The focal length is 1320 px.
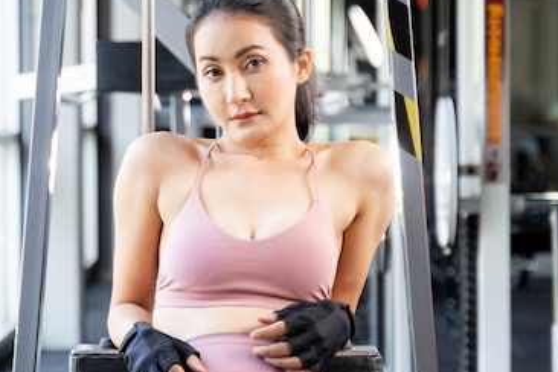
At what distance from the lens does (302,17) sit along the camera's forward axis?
1899 mm

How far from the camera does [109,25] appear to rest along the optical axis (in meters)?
7.16

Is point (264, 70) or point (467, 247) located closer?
point (264, 70)

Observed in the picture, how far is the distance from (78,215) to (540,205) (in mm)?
2498

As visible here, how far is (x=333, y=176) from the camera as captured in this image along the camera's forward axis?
1.80 m

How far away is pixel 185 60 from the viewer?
288 centimetres

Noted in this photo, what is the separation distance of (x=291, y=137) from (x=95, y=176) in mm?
6184

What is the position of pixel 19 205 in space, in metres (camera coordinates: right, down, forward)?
(-1.15, 0.08, 5.78)

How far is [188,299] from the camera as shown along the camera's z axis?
1678 millimetres

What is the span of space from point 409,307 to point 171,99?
8.61ft

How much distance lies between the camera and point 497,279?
3898 millimetres

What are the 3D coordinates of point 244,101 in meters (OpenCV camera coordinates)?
(-0.05, -0.11, 1.76)

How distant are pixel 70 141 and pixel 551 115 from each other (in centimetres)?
888

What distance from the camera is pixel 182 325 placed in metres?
1.66

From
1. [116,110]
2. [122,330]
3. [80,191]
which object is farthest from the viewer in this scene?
[116,110]

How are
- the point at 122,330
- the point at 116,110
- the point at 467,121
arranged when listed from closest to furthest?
the point at 122,330, the point at 467,121, the point at 116,110

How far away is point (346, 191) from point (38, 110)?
1.40ft

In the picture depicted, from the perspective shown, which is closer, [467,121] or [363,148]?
[363,148]

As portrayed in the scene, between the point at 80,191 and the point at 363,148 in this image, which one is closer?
the point at 363,148

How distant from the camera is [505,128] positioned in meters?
3.87

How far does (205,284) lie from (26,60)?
420cm

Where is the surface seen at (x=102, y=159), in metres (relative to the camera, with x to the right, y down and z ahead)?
(-1.04, -0.16, 7.76)

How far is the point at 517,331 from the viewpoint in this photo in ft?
22.4
